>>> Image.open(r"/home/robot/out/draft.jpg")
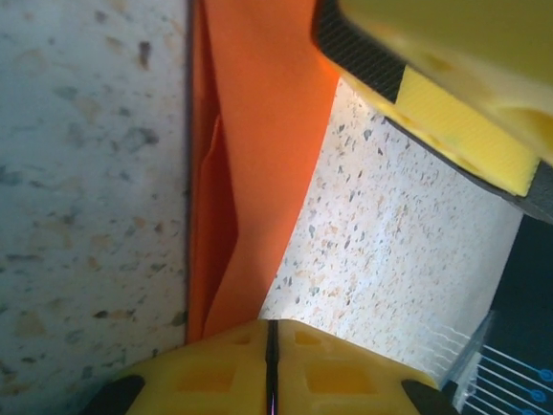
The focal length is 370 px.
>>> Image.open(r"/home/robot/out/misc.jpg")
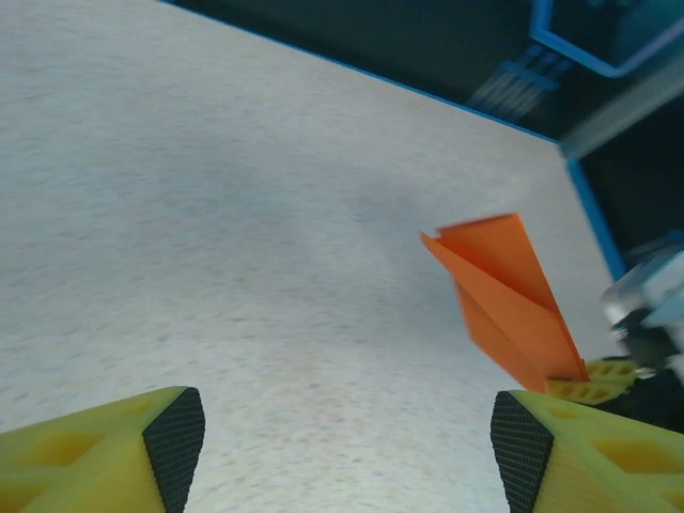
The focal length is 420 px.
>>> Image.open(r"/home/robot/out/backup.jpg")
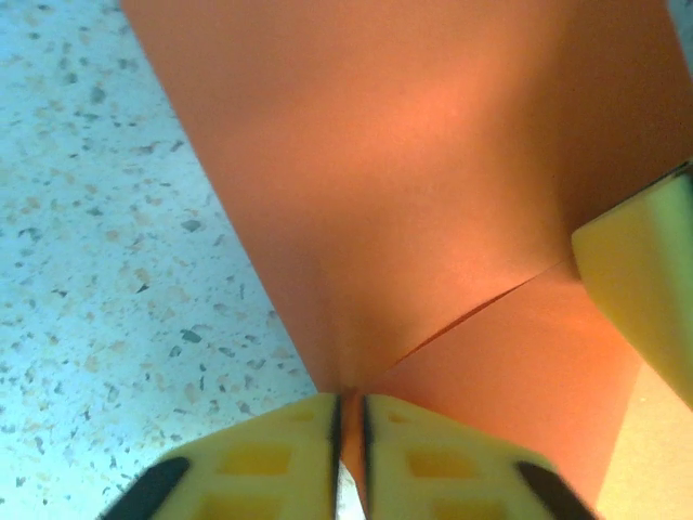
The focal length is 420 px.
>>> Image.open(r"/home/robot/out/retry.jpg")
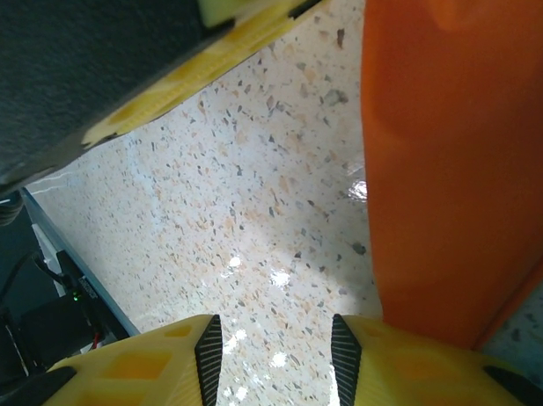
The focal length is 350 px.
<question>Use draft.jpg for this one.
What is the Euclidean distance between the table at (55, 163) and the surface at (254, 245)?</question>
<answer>Looks like 4.5 centimeters.</answer>
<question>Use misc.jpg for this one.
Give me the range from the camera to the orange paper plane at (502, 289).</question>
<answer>The orange paper plane at (502, 289) sits about 25.7 centimeters away.</answer>
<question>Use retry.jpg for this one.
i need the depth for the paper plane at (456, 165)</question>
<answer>I'd say 6.2 centimeters.</answer>
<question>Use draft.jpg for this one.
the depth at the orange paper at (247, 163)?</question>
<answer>It's 7.4 centimeters away.</answer>
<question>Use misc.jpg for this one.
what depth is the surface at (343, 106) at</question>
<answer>I'd say 56.6 centimeters.</answer>
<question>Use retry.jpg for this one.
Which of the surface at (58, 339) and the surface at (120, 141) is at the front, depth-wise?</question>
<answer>The surface at (120, 141) is nearer the lens.</answer>
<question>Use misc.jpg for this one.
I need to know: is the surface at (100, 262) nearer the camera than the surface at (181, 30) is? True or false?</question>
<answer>true</answer>
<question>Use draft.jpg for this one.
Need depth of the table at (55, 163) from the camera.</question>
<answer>Roughly 4.7 centimeters from the viewpoint.</answer>
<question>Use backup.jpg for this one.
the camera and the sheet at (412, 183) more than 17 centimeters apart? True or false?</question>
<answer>false</answer>
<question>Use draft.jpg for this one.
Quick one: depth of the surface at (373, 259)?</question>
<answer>The surface at (373, 259) sits about 14.0 centimeters away.</answer>
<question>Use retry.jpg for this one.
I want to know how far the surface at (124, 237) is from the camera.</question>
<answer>The surface at (124, 237) sits about 23.0 centimeters away.</answer>
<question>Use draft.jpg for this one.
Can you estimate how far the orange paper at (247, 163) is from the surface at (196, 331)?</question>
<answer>Roughly 3.6 centimeters in a straight line.</answer>
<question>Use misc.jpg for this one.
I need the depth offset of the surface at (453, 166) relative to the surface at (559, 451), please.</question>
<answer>by 56.2 centimeters</answer>
